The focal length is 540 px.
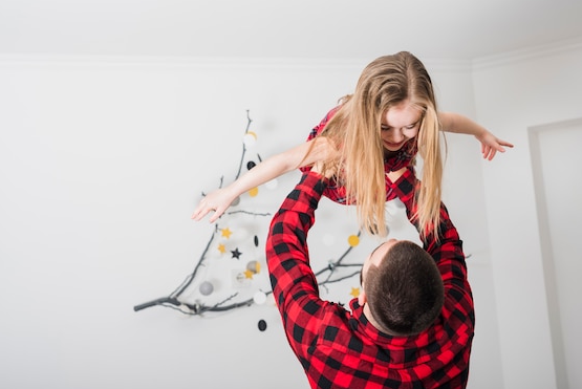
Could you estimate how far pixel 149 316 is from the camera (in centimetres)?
258

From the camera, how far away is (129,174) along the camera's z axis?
2633mm

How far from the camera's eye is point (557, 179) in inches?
113

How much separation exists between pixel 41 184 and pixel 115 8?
0.90 meters

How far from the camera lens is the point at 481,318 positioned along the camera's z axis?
9.39ft

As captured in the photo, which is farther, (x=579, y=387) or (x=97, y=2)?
(x=579, y=387)

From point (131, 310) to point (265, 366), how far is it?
70 cm

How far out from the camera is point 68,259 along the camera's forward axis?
2.54 metres

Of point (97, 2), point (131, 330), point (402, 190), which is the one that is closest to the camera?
point (402, 190)

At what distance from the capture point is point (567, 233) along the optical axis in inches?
112

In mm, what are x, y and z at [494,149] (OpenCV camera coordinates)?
(699, -155, 1846)

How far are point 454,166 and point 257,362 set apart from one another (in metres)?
1.46

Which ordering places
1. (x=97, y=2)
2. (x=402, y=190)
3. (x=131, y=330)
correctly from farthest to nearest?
(x=131, y=330)
(x=97, y=2)
(x=402, y=190)

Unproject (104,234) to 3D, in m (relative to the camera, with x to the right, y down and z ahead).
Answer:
(-0.88, 0.19, 2.58)

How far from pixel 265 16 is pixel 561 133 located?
1.70 m

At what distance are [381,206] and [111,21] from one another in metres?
1.54

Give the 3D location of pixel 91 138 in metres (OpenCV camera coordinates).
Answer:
(-0.96, -0.27, 2.62)

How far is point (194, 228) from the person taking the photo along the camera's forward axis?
266 centimetres

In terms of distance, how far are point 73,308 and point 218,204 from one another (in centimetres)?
140

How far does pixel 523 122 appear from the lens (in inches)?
111

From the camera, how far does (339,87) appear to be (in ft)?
9.48

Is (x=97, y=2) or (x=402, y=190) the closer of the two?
(x=402, y=190)

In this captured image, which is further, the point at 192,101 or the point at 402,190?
the point at 192,101
